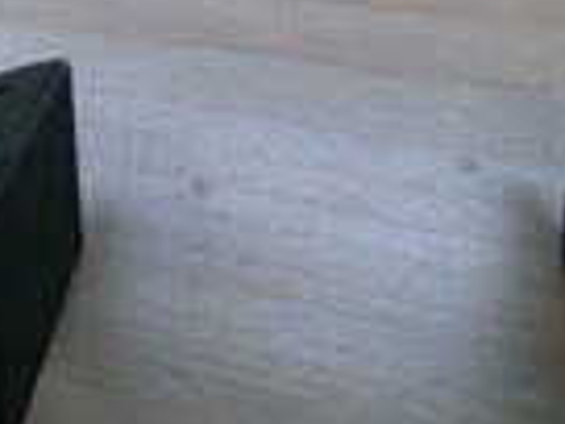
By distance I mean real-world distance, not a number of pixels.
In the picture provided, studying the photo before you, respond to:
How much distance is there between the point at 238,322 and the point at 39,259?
0.032 metres

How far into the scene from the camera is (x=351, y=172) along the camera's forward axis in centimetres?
11.6

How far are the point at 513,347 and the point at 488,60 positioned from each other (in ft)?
0.129

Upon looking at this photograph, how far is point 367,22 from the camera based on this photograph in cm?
12.5

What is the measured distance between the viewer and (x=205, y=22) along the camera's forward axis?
12.3 centimetres

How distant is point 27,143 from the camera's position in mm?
79

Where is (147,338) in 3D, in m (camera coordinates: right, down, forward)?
(-0.016, 0.014, 0.107)

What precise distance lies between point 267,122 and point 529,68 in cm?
3.7

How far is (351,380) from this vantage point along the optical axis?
0.350 feet

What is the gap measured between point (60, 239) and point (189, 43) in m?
0.041

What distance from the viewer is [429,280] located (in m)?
0.112

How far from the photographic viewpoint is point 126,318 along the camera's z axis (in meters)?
0.108

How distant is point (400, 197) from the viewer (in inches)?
4.55

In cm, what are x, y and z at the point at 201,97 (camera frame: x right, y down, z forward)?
(-1.1, -1.5, 11.9)

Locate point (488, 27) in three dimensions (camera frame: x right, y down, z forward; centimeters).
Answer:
(2.9, -2.6, 12.6)

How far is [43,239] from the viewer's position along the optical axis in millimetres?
84

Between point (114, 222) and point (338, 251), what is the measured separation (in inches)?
1.09
